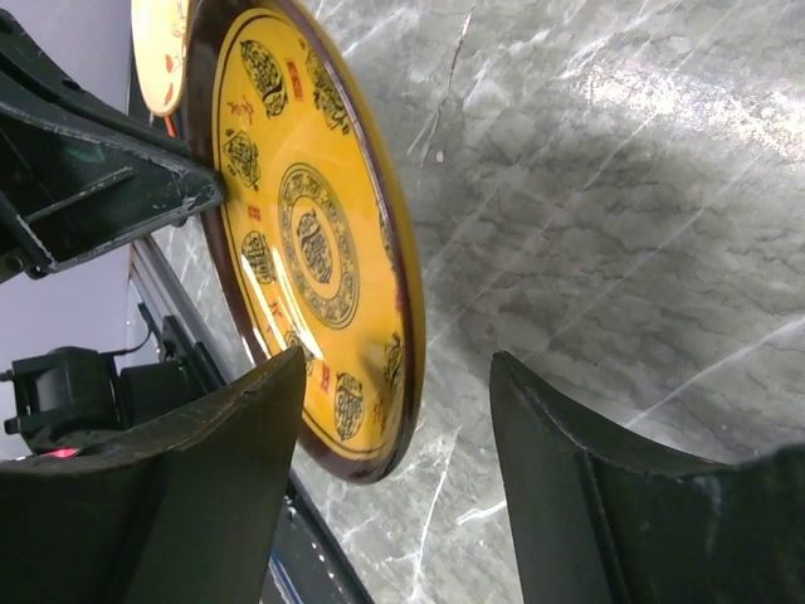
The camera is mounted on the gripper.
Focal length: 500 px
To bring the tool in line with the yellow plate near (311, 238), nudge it left.
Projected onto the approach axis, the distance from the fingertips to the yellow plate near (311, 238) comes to 1.5 inches.
